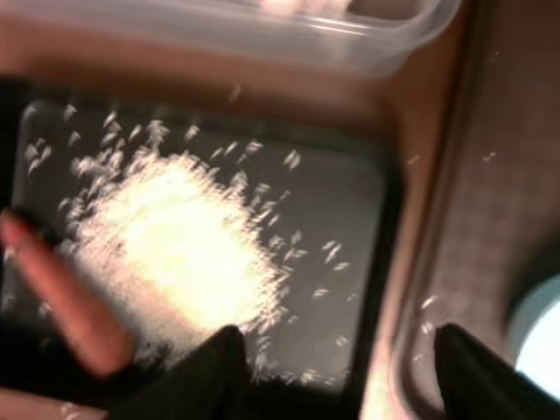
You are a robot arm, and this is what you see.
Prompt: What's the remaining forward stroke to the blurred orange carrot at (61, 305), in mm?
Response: Approximately 117 mm.

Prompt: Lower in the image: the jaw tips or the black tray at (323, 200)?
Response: In the image, the jaw tips appear lower than the black tray at (323, 200).

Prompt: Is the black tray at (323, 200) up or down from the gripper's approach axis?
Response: Move the gripper down.

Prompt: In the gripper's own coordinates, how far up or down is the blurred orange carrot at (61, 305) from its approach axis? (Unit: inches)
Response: You'd move 3.4 in down.

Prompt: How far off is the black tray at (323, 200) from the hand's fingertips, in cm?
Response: Estimated at 15.4 cm.

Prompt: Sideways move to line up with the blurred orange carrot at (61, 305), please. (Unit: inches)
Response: 6.9 in left, more or less.

